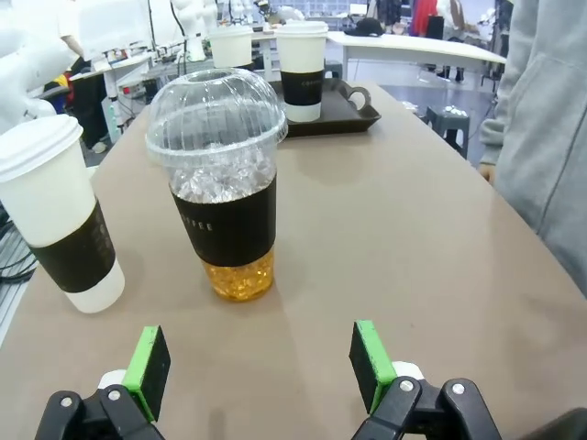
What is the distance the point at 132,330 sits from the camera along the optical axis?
0.25m

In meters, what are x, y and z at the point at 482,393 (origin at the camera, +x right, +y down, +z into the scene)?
(0.136, 0.120, 0.191)

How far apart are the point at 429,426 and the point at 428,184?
14.65 inches

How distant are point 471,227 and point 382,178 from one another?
0.14 metres

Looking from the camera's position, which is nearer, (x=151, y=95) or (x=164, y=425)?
(x=164, y=425)

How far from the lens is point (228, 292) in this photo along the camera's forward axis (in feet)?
0.87

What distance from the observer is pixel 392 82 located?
4.20m

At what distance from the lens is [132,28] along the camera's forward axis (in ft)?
6.17

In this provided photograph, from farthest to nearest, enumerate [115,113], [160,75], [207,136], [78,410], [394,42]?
[115,113], [160,75], [394,42], [207,136], [78,410]

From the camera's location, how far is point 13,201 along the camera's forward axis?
0.560 ft

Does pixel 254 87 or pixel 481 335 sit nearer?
pixel 254 87

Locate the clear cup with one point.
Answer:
(224, 214)

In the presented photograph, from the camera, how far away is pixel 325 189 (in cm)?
40.6

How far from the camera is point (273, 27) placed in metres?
2.05

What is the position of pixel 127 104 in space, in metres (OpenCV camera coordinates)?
(-1.511, -1.115, 2.600)

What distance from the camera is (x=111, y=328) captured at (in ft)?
0.82

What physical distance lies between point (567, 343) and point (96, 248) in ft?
1.35

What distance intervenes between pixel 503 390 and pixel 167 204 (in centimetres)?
40.3
